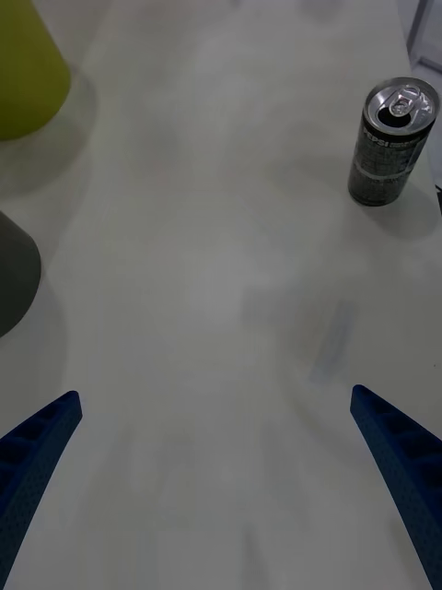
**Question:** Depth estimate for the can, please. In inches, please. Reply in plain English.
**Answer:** I'd say 10.4in.

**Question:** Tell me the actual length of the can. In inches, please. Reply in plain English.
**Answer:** Roughly 4.3in at its longest.

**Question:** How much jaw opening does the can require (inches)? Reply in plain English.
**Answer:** About 2.1in across.

